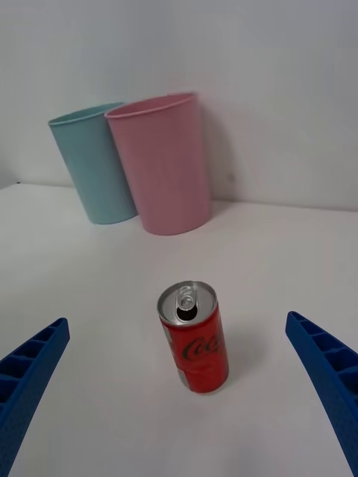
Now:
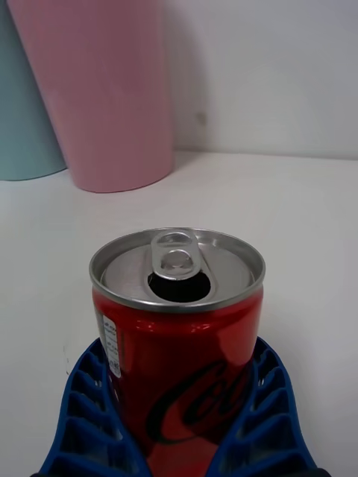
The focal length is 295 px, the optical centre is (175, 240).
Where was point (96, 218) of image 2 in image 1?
[158, 253]
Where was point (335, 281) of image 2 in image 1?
[297, 297]
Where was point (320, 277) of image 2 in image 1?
[288, 295]
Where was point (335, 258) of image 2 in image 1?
[302, 283]
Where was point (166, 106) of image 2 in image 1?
[204, 177]
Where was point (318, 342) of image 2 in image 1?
[275, 330]
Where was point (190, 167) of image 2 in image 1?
[222, 215]
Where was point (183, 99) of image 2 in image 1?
[218, 166]
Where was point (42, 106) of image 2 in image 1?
[123, 177]
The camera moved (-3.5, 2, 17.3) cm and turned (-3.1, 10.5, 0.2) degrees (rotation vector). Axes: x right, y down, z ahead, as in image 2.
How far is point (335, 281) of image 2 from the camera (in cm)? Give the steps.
Match in image 1: (297, 297)
Lens distortion: small
Without the rotation = (297, 297) rotated by (3.1, -10.5, -0.2) degrees = (237, 278)
Shift in x = 237 − 335 = -98 px
Pixels from centre = 237 − 175 = 62 px
Depth = (focal length × move right − pixels from centre × move ahead) / shift = (295 × (-3.5) − 62 × 17.3) / (-98) = (-1032.5 − 1072.6) / (-98) = -2105.1 / (-98) = 21.5 cm
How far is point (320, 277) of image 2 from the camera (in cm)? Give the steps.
Match in image 1: (288, 295)
Lens distortion: small
Without the rotation = (288, 295) rotated by (3.1, -10.5, -0.2) degrees = (229, 276)
Shift in x = 229 − 320 = -91 px
Pixels from centre = 229 − 175 = 54 px
Depth = (focal length × move right − pixels from centre × move ahead) / shift = (295 × (-3.5) − 54 × 17.3) / (-91) = (-1032.5 − 934.2) / (-91) = -1966.7 / (-91) = 21.6 cm
